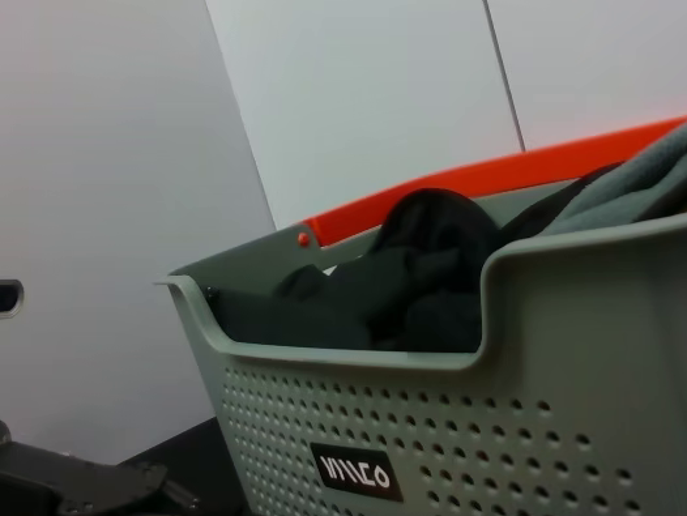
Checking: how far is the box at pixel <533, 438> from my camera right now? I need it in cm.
26.5 cm
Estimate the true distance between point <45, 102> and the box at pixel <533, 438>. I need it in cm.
57.9 cm
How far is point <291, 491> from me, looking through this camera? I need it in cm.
39.7 cm
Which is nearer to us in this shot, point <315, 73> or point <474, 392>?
Point <474, 392>
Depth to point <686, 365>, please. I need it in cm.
22.6 cm
